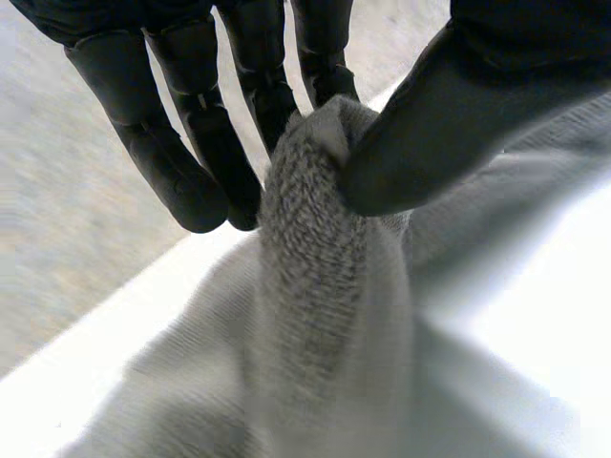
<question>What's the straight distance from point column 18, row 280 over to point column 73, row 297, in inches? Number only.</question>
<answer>2.8</answer>
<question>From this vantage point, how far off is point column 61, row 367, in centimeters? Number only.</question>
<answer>41.4</answer>
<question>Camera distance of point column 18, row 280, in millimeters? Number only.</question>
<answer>510</answer>
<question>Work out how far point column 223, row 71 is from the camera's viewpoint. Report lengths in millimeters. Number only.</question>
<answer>581</answer>
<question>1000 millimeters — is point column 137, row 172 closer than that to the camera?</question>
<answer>yep</answer>
